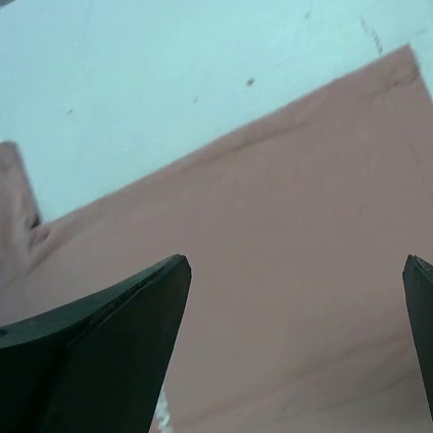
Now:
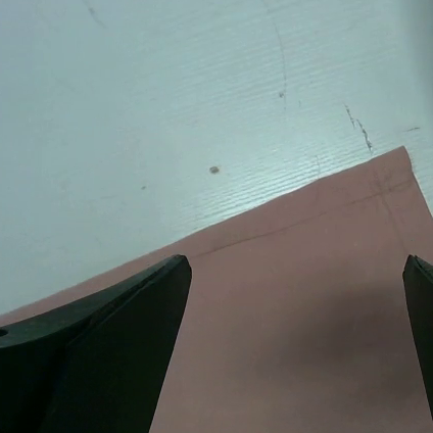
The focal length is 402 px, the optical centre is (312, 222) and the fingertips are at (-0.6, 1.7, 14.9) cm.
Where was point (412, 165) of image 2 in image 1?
[416, 61]
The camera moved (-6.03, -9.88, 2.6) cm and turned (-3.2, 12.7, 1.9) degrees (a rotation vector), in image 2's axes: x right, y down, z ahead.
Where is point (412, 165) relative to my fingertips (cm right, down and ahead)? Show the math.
Same point in image 1: (416, 61)
Lens distortion: small
Corrected for the turn = (416, 61) rotated by (3.2, -12.7, -1.9) degrees = (320, 38)
Parallax in y = 38 - 165 = -127 px
Pixels from centre = 38 - 222 = -184 px
Depth = (focal length · move down - pixels from centre · move ahead) / parallax = (402 · (-9.88) - (-184) · 2.6) / (-127) = (-3971.76 - (-478.4)) / (-127) = -3493.36 / (-127) = 27.5 cm
Right of the camera = (x - centre x) · depth / focal length = (412 - 312) · 27.5 / 402 = 6.8 cm
Down from the camera = (y - centre y) · depth / focal length = (165 - 222) · 27.5 / 402 = -3.9 cm
Offset = (right, down, depth) - fingertips = (6.8, -3.9, 27.5) - (-0.6, 1.7, 14.9) = (7.4, -5.6, 12.6) cm
Would closing now pinch that exact spot? no
